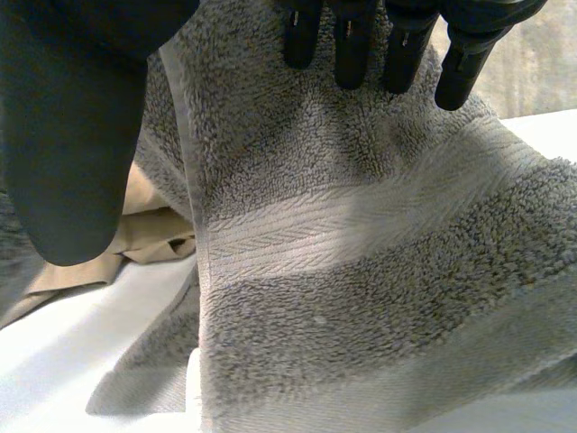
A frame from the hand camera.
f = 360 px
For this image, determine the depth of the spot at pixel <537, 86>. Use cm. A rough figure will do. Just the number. 50
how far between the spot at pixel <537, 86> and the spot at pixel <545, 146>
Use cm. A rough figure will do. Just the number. 13
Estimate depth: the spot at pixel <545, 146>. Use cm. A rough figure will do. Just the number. 43
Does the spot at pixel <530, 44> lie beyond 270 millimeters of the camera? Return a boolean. True
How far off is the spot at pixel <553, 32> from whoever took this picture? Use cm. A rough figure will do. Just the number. 47
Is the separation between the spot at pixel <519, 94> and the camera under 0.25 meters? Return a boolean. False
